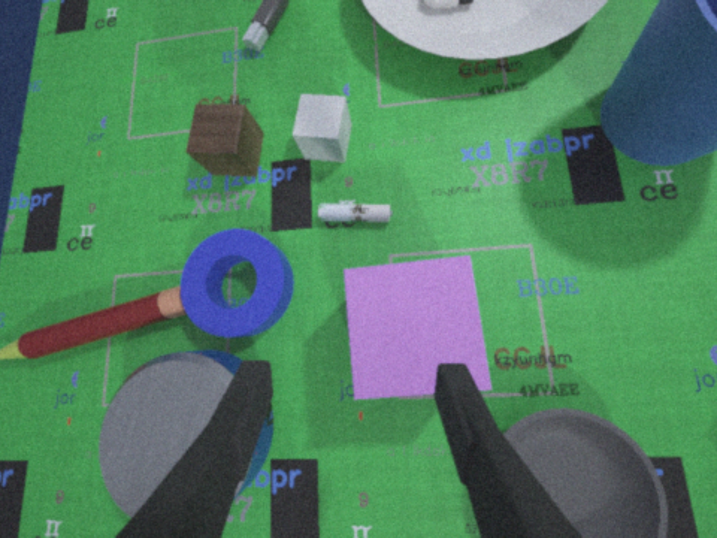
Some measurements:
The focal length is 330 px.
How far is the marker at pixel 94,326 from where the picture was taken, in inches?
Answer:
From where the picture was taken, the marker at pixel 94,326 is about 7.9 inches away.
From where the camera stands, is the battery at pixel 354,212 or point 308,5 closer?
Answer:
Between the battery at pixel 354,212 and point 308,5, the one closer to the camera is the battery at pixel 354,212.
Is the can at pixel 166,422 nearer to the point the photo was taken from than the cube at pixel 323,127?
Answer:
Yes
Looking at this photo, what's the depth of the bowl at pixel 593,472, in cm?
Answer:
Measured from the camera, the bowl at pixel 593,472 is 16.9 centimetres away.
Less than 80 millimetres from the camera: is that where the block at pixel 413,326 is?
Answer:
No
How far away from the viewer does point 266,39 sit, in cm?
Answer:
The distance between the lens and point 266,39 is 24.7 centimetres.
